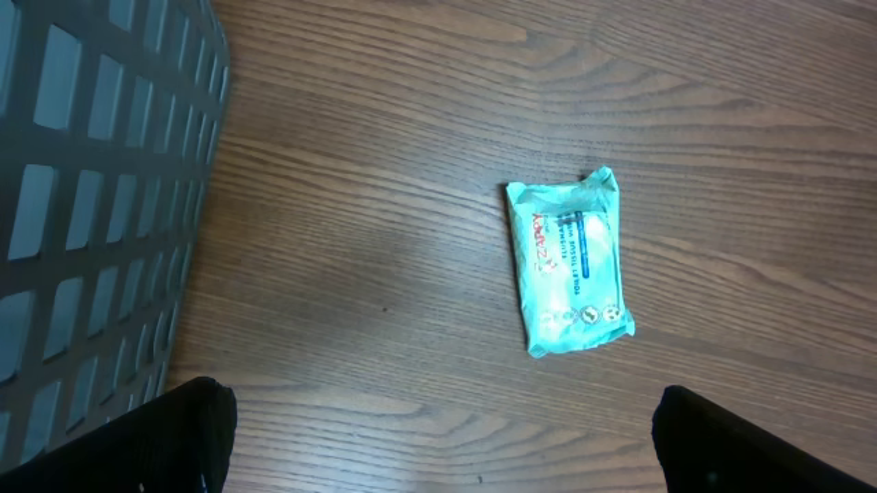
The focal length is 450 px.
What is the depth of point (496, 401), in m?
0.340
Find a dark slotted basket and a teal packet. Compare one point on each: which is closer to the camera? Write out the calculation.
Dark slotted basket: pixel (95, 206), depth ~ 15.0 cm
Teal packet: pixel (569, 267), depth ~ 30.9 cm
Compare the depths: 15.0 < 30.9
Answer: dark slotted basket
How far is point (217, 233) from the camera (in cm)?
30.7
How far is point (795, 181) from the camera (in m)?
0.352
